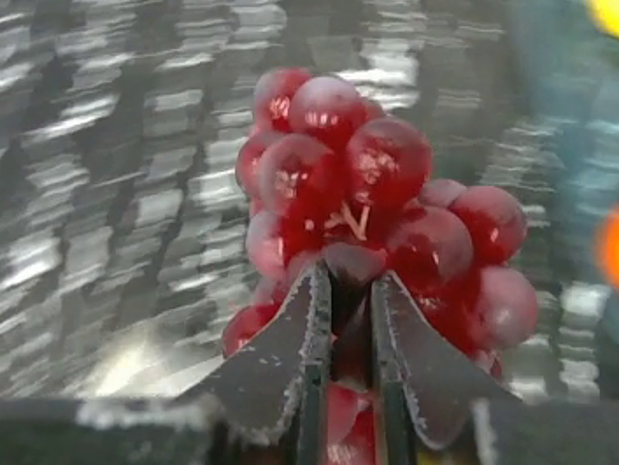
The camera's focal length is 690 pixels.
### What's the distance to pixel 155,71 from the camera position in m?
0.650 m

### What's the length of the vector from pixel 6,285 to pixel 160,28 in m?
0.275 m

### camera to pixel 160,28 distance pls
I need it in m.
0.658 m

